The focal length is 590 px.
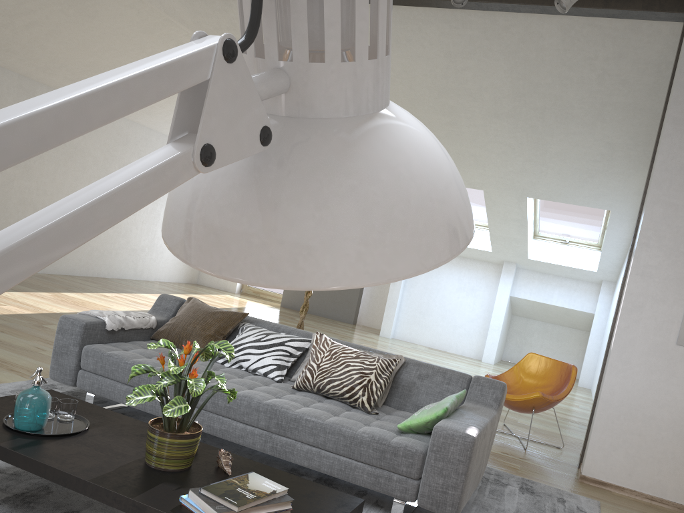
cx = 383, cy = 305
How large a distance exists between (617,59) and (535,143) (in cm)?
154

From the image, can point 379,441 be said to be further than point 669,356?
No

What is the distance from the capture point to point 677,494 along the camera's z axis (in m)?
4.04

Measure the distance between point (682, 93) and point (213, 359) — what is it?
3.63 m

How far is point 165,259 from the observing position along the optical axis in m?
11.8

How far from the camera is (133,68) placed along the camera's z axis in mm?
175

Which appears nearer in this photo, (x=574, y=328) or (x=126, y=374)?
(x=126, y=374)

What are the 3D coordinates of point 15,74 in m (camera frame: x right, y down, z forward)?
(-5.07, -3.19, 8.18)

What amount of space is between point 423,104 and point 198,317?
4.00 metres

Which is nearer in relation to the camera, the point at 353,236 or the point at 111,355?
the point at 353,236

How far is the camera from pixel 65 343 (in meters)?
3.46

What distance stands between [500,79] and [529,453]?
11.9 feet

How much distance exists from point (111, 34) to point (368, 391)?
267 inches

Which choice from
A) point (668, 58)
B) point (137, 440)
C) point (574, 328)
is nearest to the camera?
point (137, 440)

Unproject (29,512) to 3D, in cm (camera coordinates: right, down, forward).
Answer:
(-135, 79, 227)

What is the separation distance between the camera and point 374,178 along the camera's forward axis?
0.81 feet

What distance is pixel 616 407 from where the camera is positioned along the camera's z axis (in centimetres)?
417

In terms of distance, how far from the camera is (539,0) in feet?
15.4

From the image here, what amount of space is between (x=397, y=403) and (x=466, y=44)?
377 cm

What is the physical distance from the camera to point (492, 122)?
6.57m

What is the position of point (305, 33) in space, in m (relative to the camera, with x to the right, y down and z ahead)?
(-0.03, -0.11, 0.24)

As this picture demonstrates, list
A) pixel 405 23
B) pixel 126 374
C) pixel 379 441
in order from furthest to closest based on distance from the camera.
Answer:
pixel 405 23
pixel 126 374
pixel 379 441

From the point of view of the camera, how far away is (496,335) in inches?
386
